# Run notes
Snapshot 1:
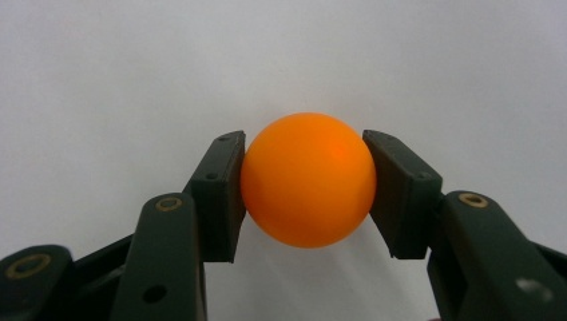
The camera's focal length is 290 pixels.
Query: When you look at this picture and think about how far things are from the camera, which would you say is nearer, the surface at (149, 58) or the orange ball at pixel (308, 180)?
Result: the orange ball at pixel (308, 180)
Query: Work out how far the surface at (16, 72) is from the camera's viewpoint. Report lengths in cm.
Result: ~13.5 centimeters
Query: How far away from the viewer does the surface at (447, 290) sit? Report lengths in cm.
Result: ~6.8 centimeters
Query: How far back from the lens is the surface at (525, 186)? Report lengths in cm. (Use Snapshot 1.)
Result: ~13.1 centimeters
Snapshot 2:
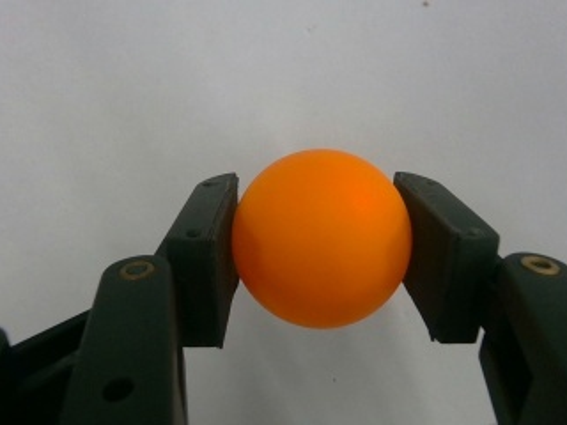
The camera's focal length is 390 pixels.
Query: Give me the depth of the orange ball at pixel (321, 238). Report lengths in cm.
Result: ~8.3 centimeters
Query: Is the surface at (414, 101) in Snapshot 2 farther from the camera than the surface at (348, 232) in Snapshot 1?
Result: yes
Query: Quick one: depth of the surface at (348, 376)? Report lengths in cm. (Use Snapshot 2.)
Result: ~14.7 centimeters
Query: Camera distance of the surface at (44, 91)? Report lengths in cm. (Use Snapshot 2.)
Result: ~15.9 centimeters
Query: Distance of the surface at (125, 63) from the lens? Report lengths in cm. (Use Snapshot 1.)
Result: ~13.4 centimeters
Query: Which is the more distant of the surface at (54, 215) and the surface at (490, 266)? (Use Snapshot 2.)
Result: the surface at (54, 215)
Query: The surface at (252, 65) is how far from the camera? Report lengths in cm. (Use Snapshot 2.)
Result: ~15.5 centimeters
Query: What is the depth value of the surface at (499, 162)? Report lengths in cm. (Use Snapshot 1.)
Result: ~13.1 centimeters
